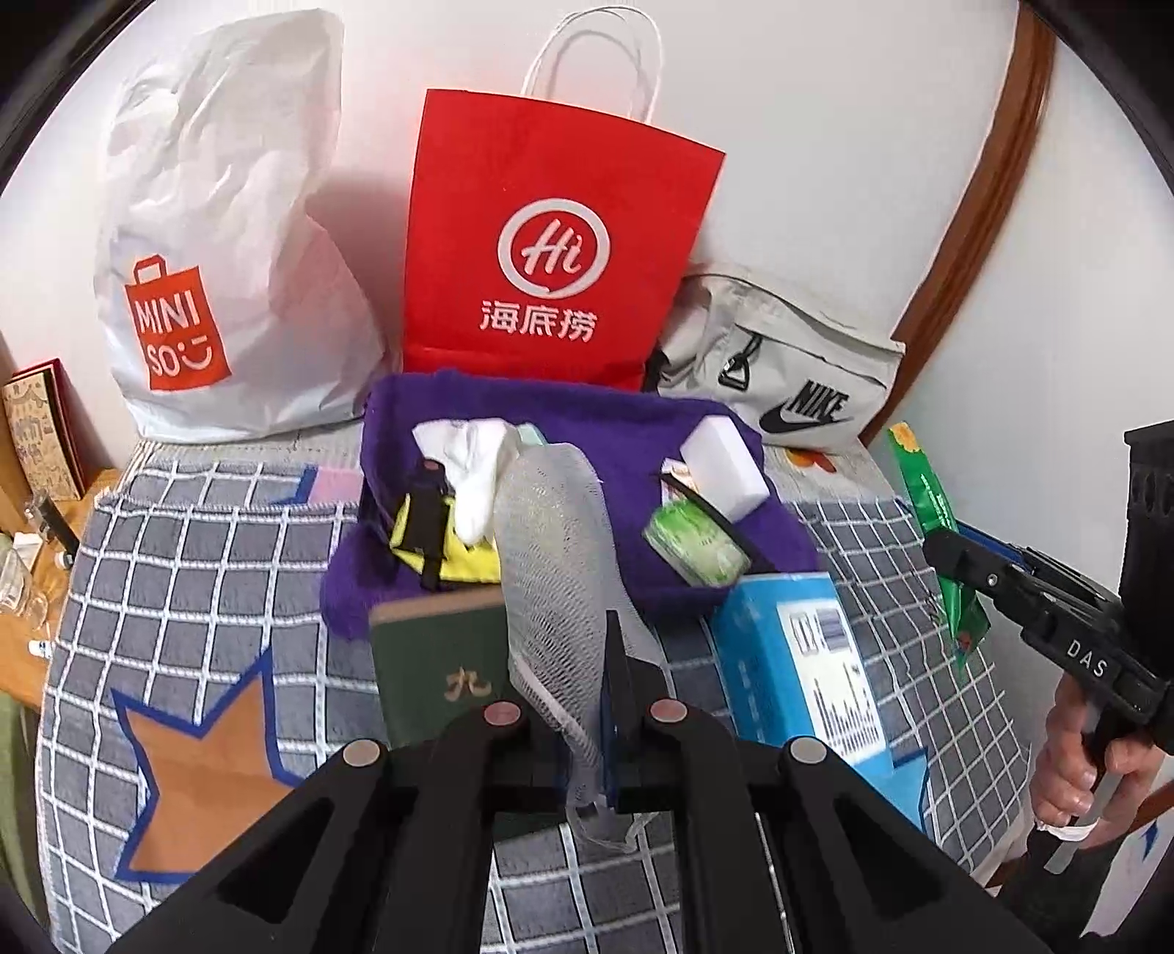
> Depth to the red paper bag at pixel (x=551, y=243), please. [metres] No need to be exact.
I'd estimate 0.30m.
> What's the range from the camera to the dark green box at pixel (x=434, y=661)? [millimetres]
It's 188mm away.
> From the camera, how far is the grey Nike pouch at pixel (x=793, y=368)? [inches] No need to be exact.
About 16in.
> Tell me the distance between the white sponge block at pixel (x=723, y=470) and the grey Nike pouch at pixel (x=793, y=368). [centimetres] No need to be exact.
approx 17cm
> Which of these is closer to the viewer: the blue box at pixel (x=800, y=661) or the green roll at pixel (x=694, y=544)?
The blue box is closer to the camera.
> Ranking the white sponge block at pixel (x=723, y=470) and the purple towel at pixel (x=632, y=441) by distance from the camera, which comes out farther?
The purple towel lies farther out.
